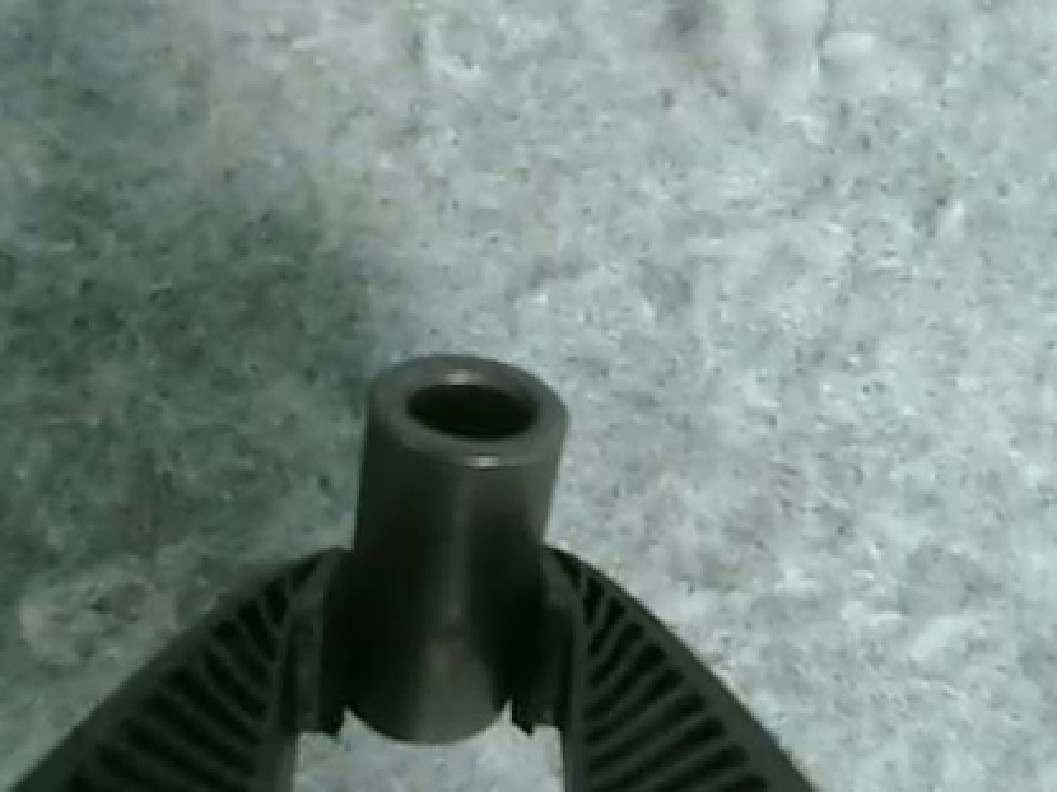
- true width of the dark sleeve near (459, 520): 2 centimeters.
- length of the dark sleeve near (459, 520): 4 centimeters.
